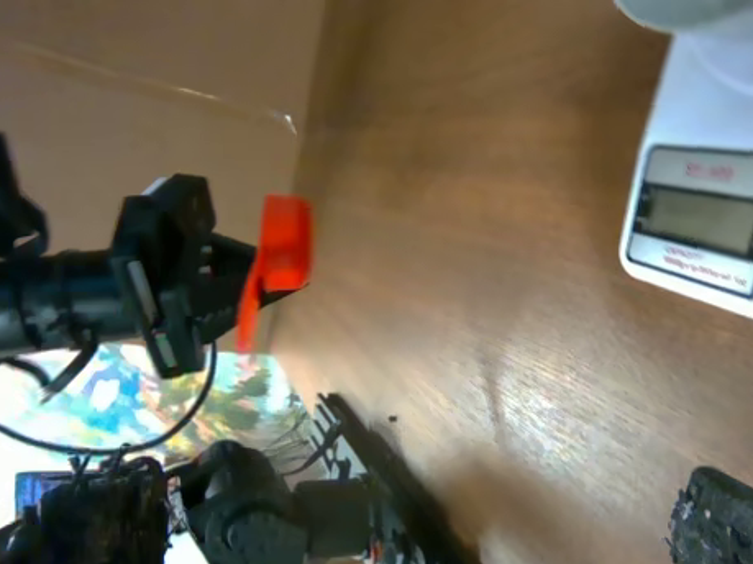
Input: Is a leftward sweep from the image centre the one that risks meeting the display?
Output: no
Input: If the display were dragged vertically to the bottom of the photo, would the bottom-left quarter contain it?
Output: no
